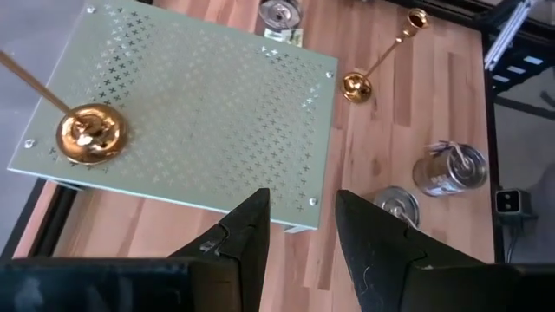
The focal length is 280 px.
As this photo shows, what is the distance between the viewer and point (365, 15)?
2.038 ft

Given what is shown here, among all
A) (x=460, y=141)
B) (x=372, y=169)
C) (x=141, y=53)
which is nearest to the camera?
(x=141, y=53)

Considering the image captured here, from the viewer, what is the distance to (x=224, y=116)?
1.074 ft

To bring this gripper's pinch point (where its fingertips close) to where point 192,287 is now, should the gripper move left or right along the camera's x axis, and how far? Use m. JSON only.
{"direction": "left", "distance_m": 0.021}

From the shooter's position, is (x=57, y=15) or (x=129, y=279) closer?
(x=129, y=279)

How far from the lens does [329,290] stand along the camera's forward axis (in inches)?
17.58

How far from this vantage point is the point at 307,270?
44.8 cm

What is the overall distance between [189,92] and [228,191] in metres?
0.125

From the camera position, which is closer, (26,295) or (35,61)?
(26,295)

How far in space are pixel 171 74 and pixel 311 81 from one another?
0.173 m

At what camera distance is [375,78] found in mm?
579

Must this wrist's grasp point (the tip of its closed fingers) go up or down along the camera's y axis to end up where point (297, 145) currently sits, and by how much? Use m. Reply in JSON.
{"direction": "up", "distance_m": 0.035}

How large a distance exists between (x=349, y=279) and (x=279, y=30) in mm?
424

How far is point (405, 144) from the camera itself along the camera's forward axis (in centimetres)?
55.1

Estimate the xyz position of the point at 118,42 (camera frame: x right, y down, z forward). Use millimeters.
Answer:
(-186, -134, 322)

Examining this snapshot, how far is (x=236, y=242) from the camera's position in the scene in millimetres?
66

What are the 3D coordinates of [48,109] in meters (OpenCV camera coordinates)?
(-0.239, -0.050, 0.287)

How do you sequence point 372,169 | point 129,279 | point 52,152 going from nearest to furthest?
point 129,279 < point 52,152 < point 372,169

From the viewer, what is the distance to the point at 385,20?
0.629m

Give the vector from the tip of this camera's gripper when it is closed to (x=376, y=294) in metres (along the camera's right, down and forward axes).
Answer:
(0.016, 0.017, -0.036)

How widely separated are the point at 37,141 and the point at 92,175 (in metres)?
0.063

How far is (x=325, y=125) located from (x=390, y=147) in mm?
248

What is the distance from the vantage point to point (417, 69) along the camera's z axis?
61.0cm

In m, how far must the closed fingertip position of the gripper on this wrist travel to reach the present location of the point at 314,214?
0.216

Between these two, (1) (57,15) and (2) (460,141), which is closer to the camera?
(2) (460,141)

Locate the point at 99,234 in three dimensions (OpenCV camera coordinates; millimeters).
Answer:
(-258, 109, 399)

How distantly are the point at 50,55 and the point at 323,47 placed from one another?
1.365 metres
